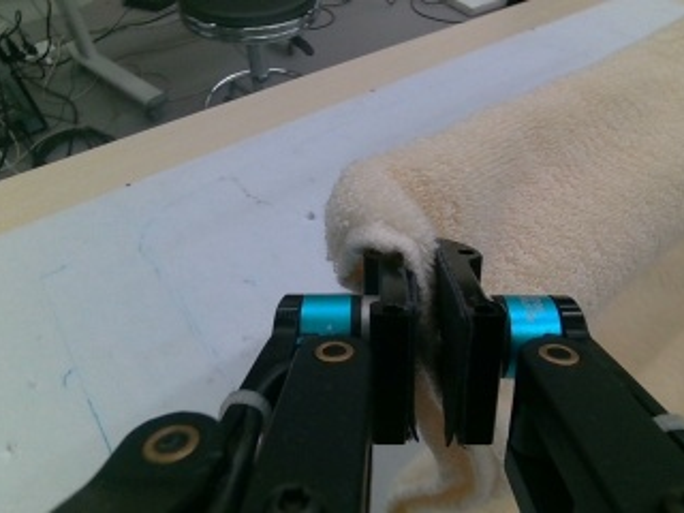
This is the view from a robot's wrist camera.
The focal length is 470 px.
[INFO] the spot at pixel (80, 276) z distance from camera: 26 centimetres
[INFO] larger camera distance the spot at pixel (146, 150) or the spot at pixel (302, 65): the spot at pixel (302, 65)
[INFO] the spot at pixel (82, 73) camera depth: 162 centimetres
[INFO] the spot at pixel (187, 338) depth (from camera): 24 centimetres
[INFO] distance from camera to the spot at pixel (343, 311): 9 centimetres
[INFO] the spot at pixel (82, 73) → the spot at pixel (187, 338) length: 173 centimetres
